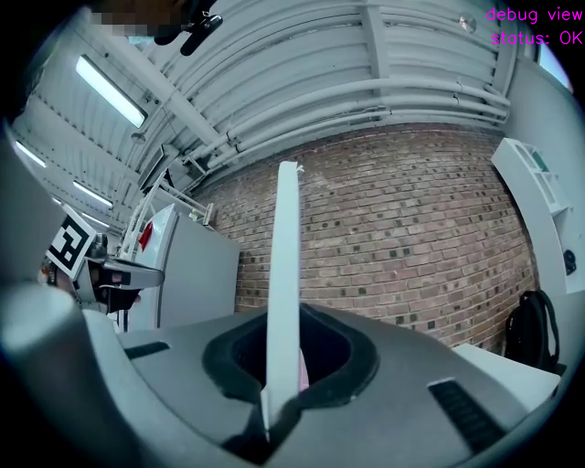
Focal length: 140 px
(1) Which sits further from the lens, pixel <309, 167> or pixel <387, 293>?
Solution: Pixel <309, 167>
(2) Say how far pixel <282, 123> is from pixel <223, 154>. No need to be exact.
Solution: Approx. 74 cm
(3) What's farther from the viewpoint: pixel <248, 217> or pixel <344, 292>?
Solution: Pixel <248, 217>
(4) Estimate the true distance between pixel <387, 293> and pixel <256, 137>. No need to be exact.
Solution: Approx. 163 cm
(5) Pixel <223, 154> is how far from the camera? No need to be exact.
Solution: Approx. 132 cm
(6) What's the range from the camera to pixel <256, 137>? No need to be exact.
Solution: Approx. 117 cm
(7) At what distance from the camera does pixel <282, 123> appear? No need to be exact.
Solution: Approx. 107 cm
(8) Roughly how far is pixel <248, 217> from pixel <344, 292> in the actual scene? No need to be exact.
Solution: Approx. 95 cm
